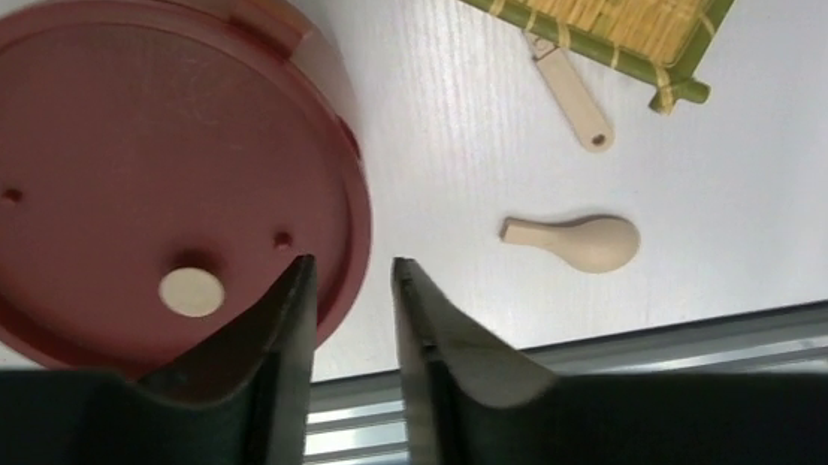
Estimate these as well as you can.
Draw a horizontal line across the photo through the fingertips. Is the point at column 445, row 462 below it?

yes

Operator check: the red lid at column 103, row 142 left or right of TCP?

left

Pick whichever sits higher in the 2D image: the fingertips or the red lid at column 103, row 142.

the red lid at column 103, row 142

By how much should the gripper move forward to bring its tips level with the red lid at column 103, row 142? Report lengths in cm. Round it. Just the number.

4

